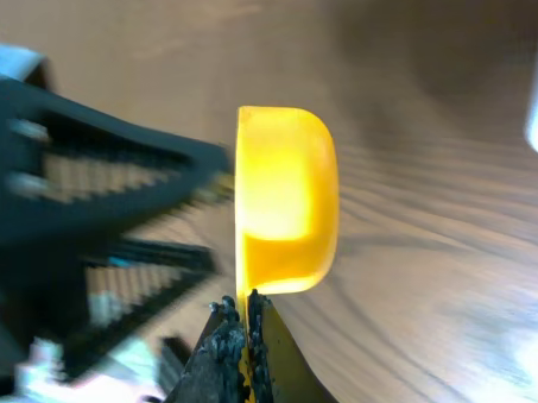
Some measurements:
Q1. In this picture, how far from the camera is the yellow scoop near (286, 165) in cm? Just the number.
A1. 10.4

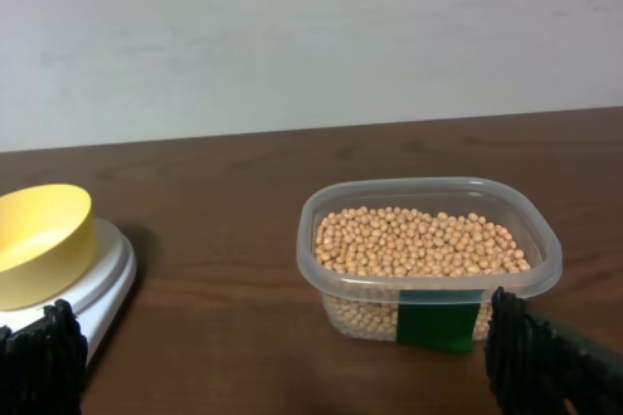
Q2. In this picture, how far from the camera is the bowl near (409, 301) in cm? Just the number.
A2. 22.9

